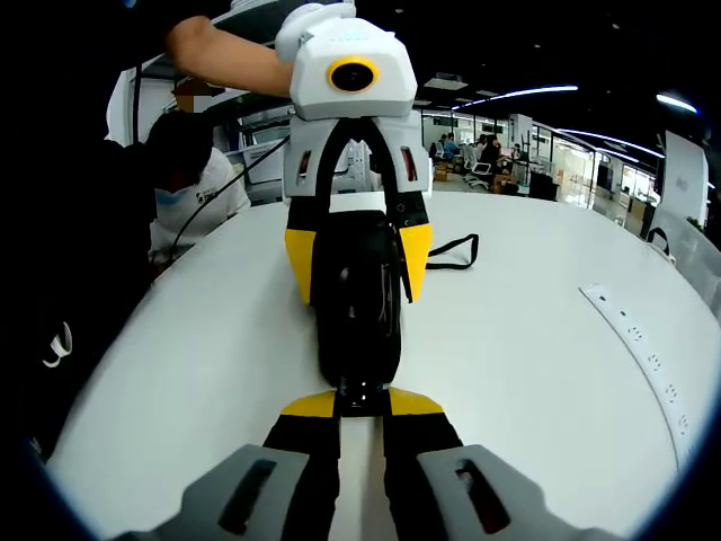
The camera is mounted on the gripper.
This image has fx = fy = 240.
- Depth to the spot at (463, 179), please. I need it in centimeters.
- Approximately 436.6 cm.
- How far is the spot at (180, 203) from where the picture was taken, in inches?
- The spot at (180, 203) sits about 22.5 in away.
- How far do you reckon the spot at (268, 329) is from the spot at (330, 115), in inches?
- Approximately 6.4 in.
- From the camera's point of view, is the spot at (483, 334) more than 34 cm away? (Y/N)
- N
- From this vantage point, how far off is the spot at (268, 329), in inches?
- Depth: 6.9 in.
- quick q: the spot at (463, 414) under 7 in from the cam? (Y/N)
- Y
